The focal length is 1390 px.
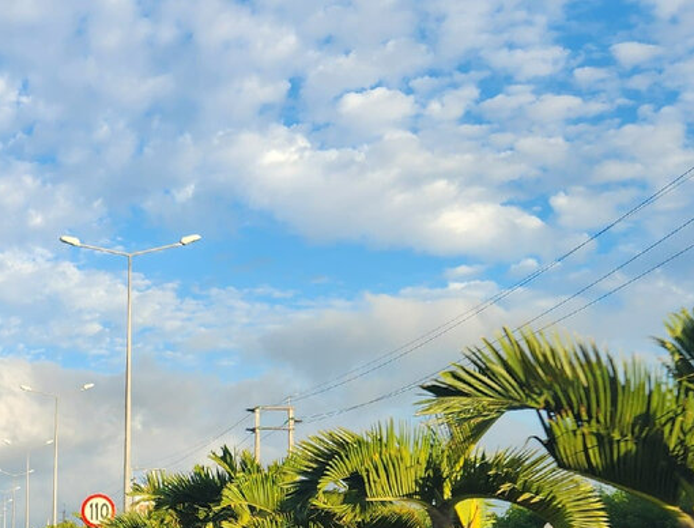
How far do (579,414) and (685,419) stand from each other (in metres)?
0.75

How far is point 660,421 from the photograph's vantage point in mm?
10194

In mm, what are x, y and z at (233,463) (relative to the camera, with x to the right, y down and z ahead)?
(-2140, 3753, 26049)

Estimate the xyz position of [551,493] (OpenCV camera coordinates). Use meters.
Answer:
(2.10, 2.36, 14.47)

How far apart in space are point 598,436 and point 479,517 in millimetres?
5435

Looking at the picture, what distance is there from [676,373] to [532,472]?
4199 millimetres

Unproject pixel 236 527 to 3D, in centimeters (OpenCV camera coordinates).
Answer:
(-206, 490, 2573)

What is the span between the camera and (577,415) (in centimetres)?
1045

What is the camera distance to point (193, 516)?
2758 cm

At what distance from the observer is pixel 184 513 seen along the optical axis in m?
27.9

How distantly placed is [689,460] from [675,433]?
23cm

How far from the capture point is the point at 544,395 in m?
10.6

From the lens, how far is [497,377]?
10.7m

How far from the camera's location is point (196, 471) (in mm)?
26564

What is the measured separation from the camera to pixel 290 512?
20324 mm

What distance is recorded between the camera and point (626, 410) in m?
10.2
